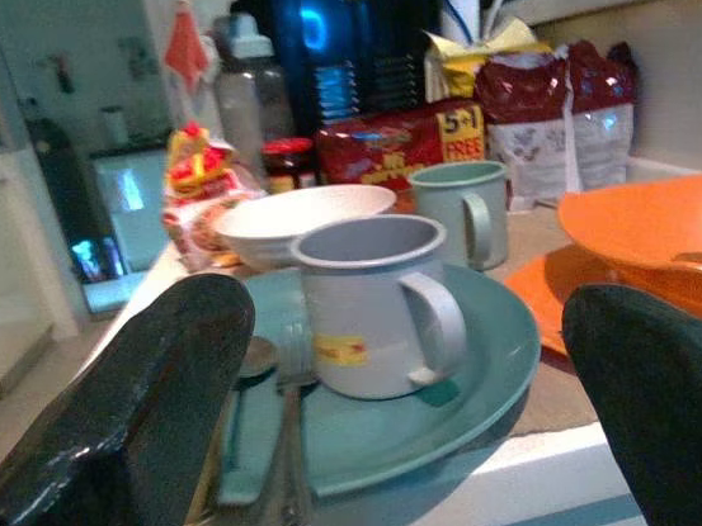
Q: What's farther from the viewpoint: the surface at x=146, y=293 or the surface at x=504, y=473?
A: surface at x=146, y=293
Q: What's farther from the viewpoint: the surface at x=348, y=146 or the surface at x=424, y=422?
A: surface at x=348, y=146
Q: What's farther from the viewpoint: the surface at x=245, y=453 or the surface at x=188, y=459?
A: surface at x=245, y=453
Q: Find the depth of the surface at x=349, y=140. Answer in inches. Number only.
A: 20.9
